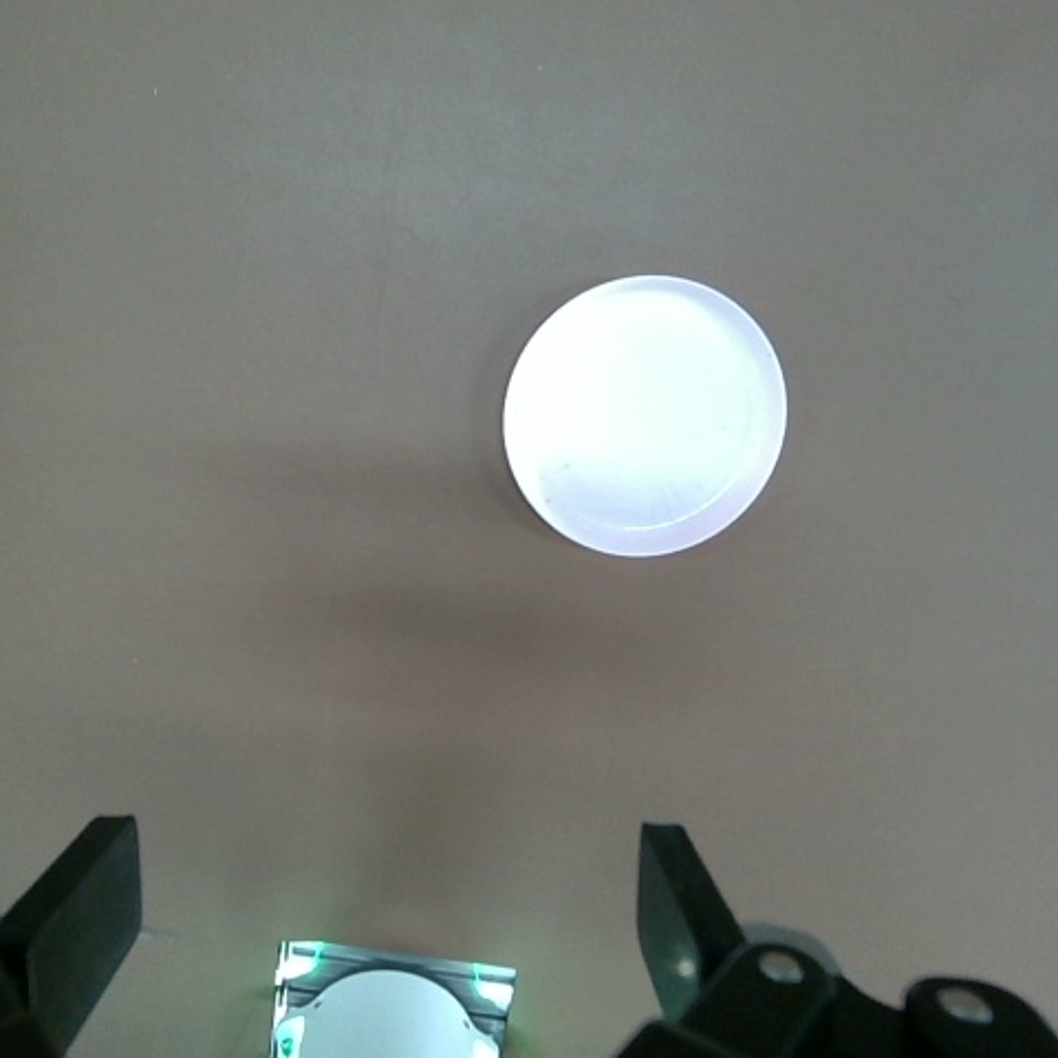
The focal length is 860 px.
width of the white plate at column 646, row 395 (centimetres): 19
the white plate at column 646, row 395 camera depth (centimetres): 57
